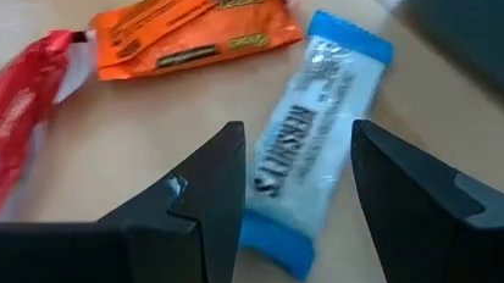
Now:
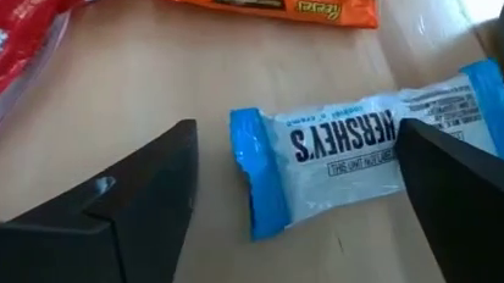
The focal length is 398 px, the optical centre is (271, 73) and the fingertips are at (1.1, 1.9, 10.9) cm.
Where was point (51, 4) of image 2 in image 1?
[27, 117]
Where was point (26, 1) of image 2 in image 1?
[3, 122]
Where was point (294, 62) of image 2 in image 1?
[244, 92]
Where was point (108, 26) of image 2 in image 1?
[81, 119]
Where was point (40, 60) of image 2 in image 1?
[31, 164]
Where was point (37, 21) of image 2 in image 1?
[18, 134]
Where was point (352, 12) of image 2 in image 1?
[277, 34]
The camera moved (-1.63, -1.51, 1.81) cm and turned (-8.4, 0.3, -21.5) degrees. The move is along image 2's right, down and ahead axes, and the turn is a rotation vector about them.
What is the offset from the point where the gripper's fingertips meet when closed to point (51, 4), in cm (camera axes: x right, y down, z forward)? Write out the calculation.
In image 1: (27, 117)
Lens distortion: small
Without the rotation = (27, 117) rotated by (8.4, -0.3, 21.5) degrees = (33, -34)
Shift in y = -34 - 4 = -38 px
Pixels from centre = -34 - 73 = -107 px
Depth = (focal length * move down - pixels from centre * move ahead) / shift = (398 * (-1.51) - (-107) * 1.81) / (-38) = (-600.98 - (-193.67)) / (-38) = -407.31 / (-38) = 10.7 cm
Right of the camera = (x - centre x) * depth / focal length = (51 - 271) * 10.7 / 398 = -5.9 cm
Down from the camera = (y - centre y) * depth / focal length = (4 - 73) * 10.7 / 398 = -1.9 cm
Offset = (right, down, depth) - fingertips = (-5.9, -1.9, 10.7) - (1.1, 1.9, 10.9) = (-7.0, -3.8, -0.2) cm
Between the fingers? no
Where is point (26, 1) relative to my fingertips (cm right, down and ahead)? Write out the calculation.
In image 1: (3, 122)
Lens distortion: small
Without the rotation = (3, 122) rotated by (8.4, -0.3, 21.5) degrees = (9, -39)
Shift in y = -39 - 1 = -40 px
Pixels from centre = -39 - 73 = -112 px
Depth = (focal length * move down - pixels from centre * move ahead) / shift = (398 * (-1.51) - (-112) * 1.81) / (-40) = (-600.98 - (-202.72)) / (-40) = -398.26 / (-40) = 10.0 cm
Right of the camera = (x - centre x) * depth / focal length = (26 - 271) * 10.0 / 398 = -6.2 cm
Down from the camera = (y - centre y) * depth / focal length = (1 - 73) * 10.0 / 398 = -1.8 cm
Offset = (right, down, depth) - fingertips = (-6.2, -1.8, 10.0) - (1.1, 1.9, 10.9) = (-7.3, -3.7, -0.9) cm
Between the fingers? no
